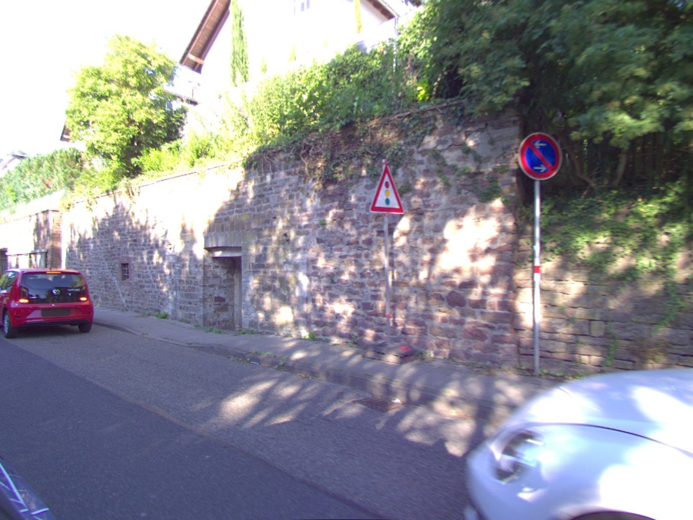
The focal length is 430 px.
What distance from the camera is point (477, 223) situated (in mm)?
6190

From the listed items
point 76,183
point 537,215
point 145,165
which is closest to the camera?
point 537,215

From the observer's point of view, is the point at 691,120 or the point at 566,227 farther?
the point at 566,227

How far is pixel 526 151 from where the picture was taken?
18.0ft

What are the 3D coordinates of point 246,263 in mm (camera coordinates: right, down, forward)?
(-2230, 78, 9632)

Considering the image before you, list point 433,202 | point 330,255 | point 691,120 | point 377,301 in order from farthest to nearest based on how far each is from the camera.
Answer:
point 330,255, point 377,301, point 433,202, point 691,120

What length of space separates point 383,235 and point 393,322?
4.62 feet

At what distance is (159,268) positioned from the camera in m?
12.1

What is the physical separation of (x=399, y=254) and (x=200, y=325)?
6.14m

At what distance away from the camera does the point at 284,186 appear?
8827 mm

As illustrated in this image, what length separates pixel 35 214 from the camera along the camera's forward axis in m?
24.0

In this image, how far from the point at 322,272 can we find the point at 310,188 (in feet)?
5.23

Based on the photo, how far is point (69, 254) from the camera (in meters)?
17.0

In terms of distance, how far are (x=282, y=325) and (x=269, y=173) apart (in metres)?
3.11

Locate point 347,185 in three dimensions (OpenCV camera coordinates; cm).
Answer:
(2, -129, 773)

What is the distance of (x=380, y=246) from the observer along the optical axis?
24.0 feet

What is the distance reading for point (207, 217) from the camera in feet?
34.7

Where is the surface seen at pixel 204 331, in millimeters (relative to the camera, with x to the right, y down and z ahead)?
(-3442, 1675, 10491)

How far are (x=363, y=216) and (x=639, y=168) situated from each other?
4039mm

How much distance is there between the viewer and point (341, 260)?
7.90 meters

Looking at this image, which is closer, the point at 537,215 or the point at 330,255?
the point at 537,215

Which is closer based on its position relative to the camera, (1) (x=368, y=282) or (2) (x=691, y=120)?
(2) (x=691, y=120)

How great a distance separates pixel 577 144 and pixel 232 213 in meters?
7.15
